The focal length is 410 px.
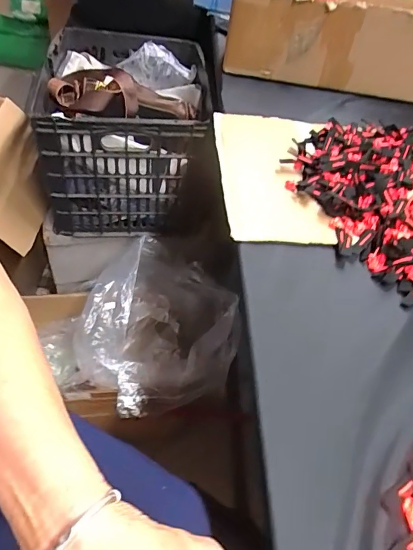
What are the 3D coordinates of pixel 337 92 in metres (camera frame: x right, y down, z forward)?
(0.256, -0.359, 0.802)

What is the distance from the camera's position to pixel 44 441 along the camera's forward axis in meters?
0.250

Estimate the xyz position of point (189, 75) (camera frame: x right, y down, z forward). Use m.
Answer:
(-0.041, -0.488, 0.997)

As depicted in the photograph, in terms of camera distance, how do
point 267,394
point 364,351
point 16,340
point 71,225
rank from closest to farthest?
point 16,340 → point 267,394 → point 364,351 → point 71,225

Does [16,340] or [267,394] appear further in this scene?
[267,394]

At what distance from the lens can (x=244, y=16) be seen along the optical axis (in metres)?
0.780

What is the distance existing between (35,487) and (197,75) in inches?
37.67

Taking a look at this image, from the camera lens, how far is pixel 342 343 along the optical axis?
1.362ft

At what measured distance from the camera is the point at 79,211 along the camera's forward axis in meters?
0.860

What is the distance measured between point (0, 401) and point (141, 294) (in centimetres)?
65.3

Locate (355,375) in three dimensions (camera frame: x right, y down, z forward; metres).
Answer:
(0.142, 0.095, 0.389)

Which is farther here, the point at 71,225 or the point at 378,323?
the point at 71,225

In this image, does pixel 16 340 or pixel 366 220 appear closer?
pixel 16 340

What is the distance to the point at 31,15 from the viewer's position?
2162mm

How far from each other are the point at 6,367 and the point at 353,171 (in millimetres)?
465

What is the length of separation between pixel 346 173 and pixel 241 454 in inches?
24.35

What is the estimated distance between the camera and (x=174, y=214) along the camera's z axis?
905 millimetres

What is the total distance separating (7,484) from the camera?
240 mm

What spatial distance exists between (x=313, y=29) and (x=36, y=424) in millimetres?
765

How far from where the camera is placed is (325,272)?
0.476 metres

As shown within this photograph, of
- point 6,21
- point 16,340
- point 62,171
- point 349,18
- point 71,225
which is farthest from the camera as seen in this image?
point 6,21

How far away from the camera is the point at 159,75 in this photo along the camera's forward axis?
100.4 cm

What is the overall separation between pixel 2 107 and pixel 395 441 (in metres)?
1.016
